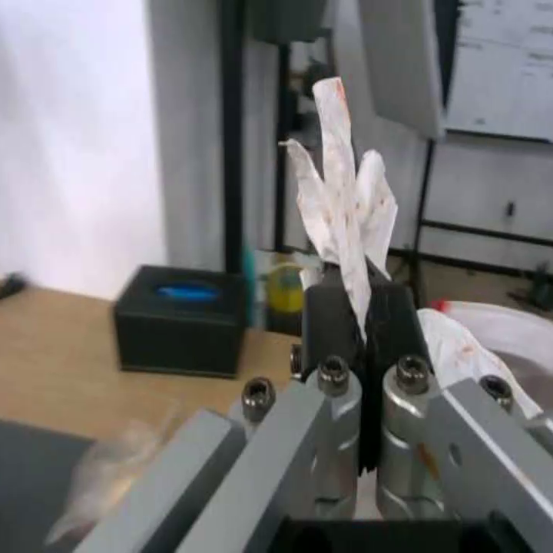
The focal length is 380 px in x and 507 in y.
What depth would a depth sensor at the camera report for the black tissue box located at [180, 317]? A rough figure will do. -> 600 millimeters
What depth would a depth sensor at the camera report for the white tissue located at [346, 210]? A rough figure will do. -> 130 millimeters
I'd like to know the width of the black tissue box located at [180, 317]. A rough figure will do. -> 206 millimeters
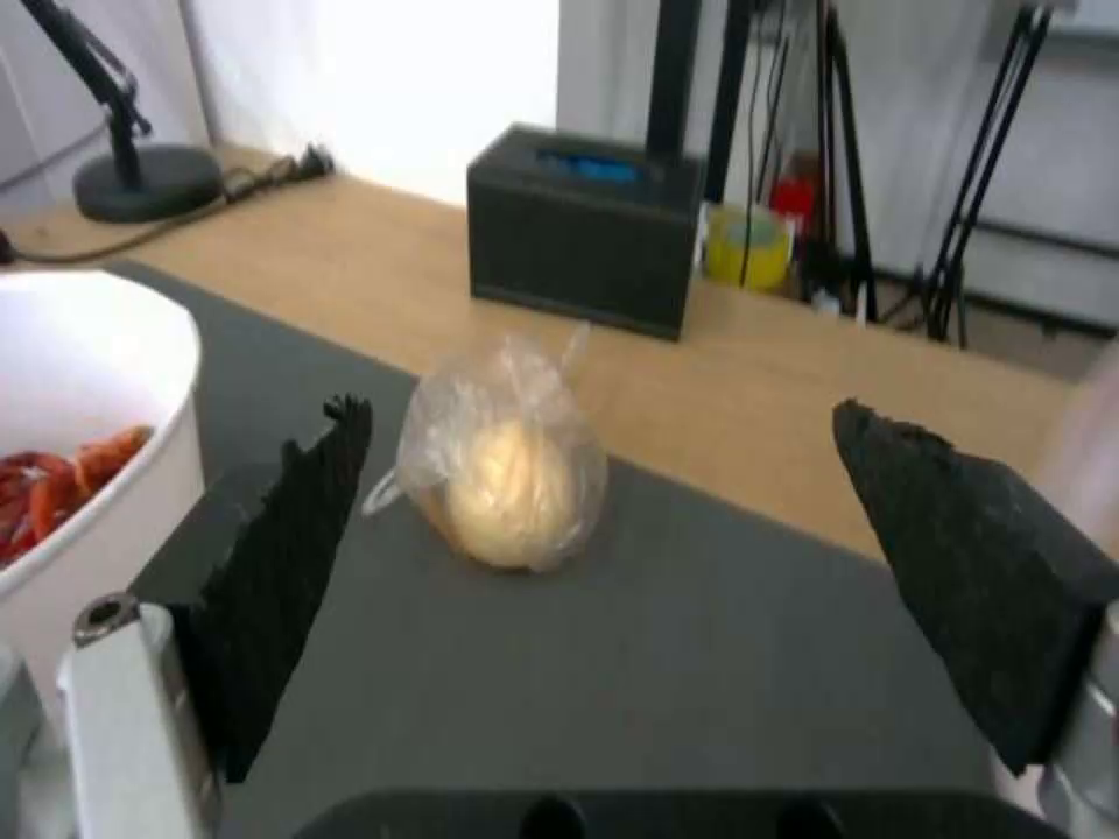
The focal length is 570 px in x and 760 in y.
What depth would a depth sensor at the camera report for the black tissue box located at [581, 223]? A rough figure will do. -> 484 millimeters
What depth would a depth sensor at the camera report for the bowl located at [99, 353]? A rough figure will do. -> 341 millimeters
